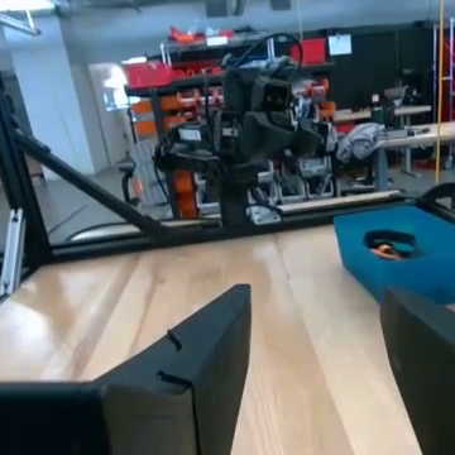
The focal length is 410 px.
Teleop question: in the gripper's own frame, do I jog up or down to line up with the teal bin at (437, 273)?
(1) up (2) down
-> (2)
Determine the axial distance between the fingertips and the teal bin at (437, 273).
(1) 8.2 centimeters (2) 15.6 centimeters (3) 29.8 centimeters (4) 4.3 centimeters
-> (3)
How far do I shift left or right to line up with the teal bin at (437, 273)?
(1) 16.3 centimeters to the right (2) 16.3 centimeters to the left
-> (1)
